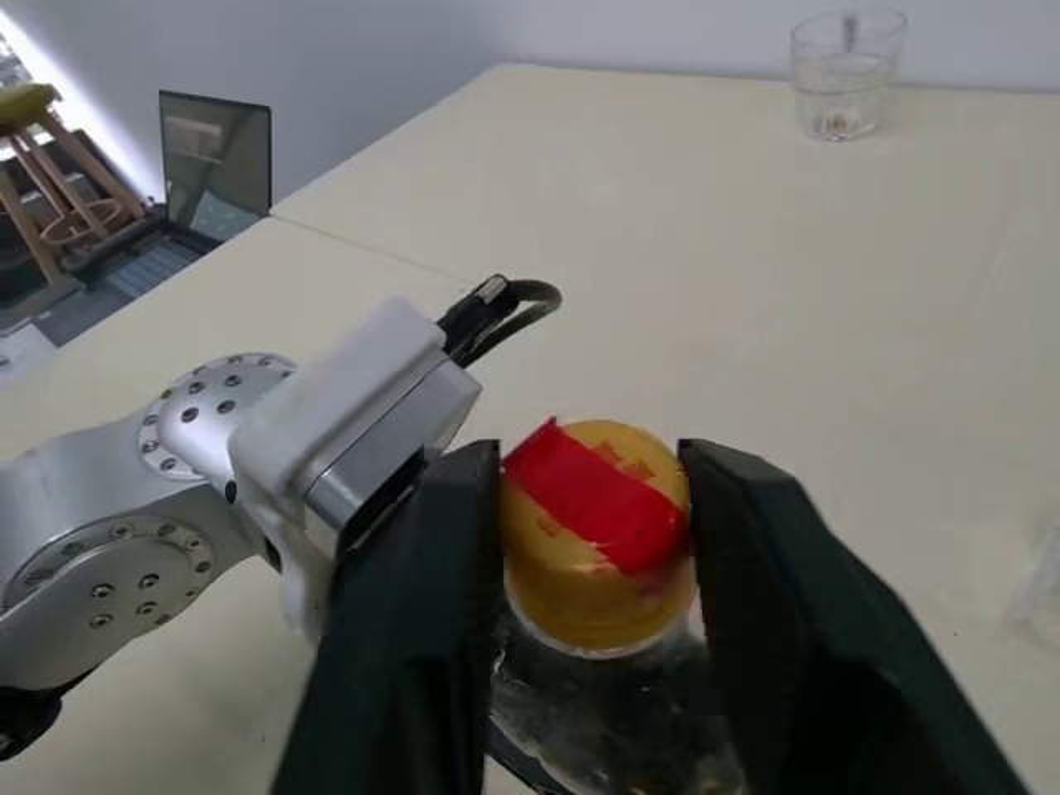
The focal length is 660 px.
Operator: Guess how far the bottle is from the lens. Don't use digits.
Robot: ten centimetres
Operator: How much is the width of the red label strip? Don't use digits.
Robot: one centimetre
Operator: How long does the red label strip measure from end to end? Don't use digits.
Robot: three centimetres
